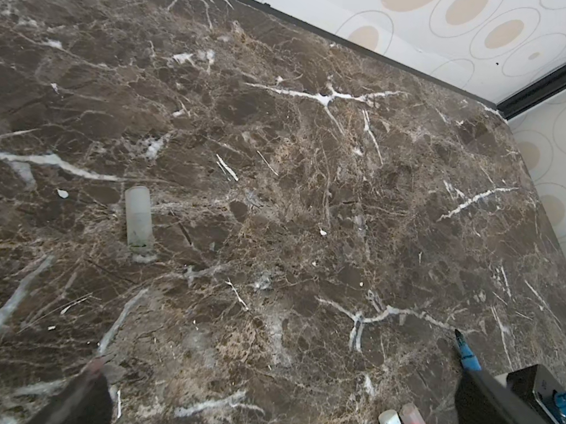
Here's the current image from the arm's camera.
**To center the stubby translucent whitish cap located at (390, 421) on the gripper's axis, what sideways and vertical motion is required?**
Right by 82mm, down by 196mm

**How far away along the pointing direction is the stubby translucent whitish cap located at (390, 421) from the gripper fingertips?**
115mm

